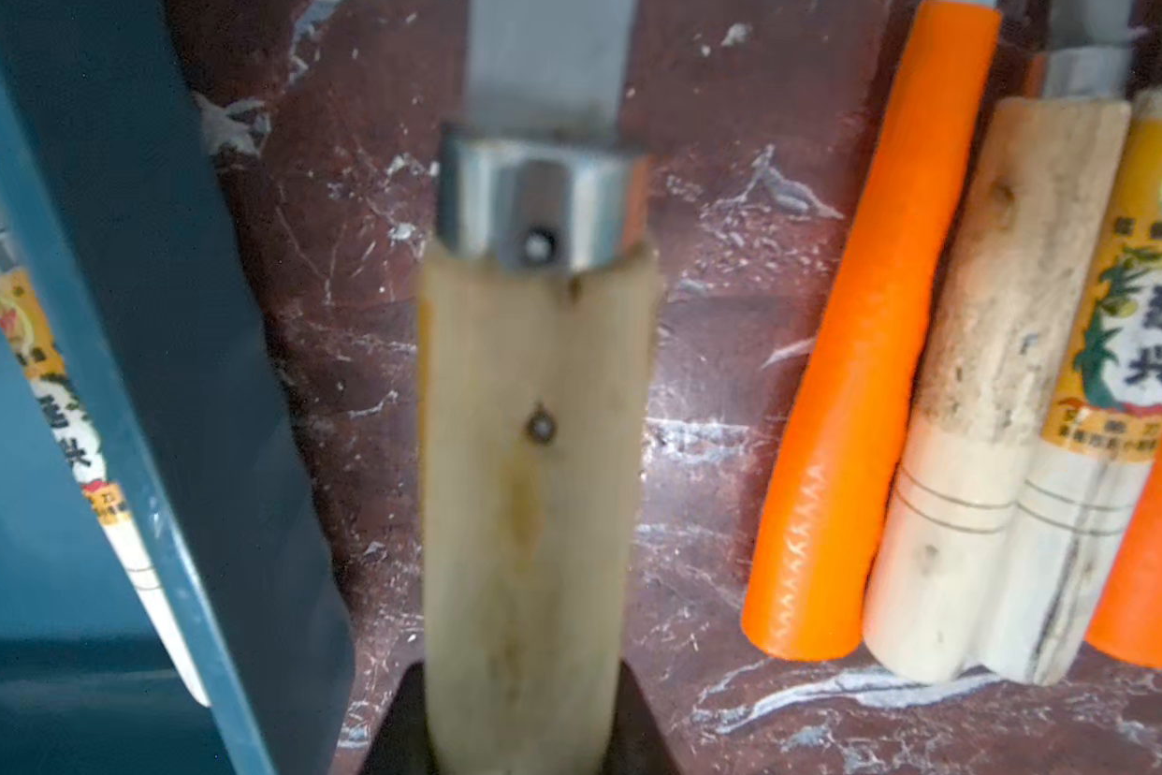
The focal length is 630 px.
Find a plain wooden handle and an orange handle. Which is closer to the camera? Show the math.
Plain wooden handle: pixel (1049, 157), depth ≈ 11.7 cm
Orange handle: pixel (849, 415), depth ≈ 14.2 cm
Comparison: 11.7 < 14.2
Closer: plain wooden handle
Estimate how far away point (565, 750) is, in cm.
6.7
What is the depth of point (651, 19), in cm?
13.2
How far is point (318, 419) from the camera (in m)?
0.177
